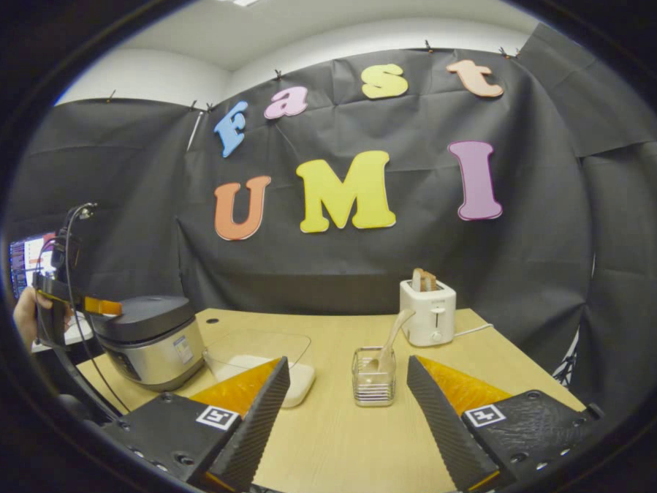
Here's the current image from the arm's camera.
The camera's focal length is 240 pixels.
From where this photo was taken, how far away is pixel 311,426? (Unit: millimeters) 291
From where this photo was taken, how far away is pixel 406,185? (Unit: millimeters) 758
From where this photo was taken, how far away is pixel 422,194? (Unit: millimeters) 738
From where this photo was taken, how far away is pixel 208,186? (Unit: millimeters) 1101
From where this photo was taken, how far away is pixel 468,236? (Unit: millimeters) 703
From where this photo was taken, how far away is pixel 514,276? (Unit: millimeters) 652
